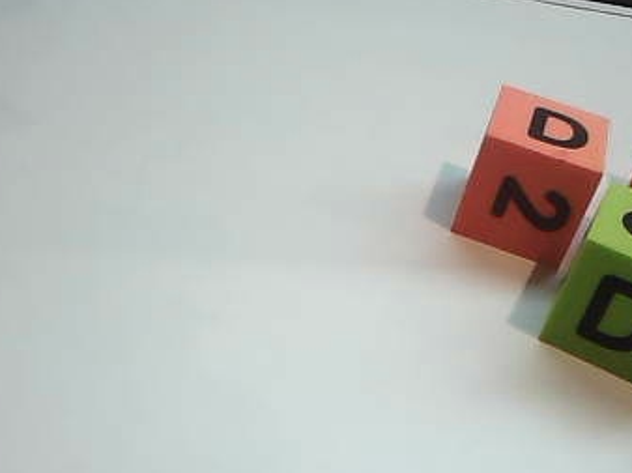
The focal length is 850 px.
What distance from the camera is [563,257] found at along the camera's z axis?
1.168ft

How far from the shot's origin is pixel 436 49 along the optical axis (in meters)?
0.517

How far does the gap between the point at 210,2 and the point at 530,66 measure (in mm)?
198

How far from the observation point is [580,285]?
0.986ft

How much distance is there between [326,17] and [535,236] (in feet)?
0.752

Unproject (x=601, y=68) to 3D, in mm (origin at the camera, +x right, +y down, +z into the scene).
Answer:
(187, -110, 548)

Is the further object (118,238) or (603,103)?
(603,103)

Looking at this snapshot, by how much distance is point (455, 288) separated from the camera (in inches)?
13.22

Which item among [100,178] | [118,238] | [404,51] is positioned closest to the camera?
[118,238]

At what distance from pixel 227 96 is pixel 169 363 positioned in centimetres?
18.1

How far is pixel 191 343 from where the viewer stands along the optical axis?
285 mm

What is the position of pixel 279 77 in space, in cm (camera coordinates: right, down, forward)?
(-1.9, -8.3, 44.6)

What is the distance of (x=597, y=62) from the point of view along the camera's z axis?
55.6 centimetres

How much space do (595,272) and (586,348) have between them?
35 millimetres

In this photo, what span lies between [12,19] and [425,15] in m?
0.254

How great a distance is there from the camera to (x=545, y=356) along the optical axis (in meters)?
0.314

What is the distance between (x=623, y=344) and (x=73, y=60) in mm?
282

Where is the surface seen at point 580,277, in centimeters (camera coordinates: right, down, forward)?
(9.5, 1.5, 29.9)

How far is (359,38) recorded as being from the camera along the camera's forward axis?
0.506 metres

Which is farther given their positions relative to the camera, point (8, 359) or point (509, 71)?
point (509, 71)

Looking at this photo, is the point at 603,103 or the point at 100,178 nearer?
the point at 100,178

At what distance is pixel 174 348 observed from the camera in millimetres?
282

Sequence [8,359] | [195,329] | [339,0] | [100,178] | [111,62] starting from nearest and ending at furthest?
[8,359]
[195,329]
[100,178]
[111,62]
[339,0]
